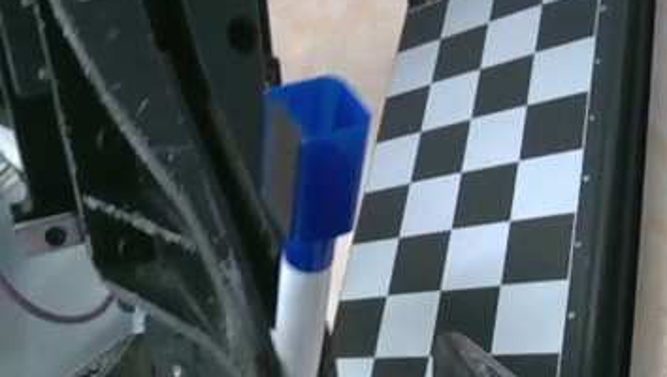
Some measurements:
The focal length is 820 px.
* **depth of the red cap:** Red cap not found
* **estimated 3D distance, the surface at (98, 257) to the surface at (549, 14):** 339 mm
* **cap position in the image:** (317, 164)
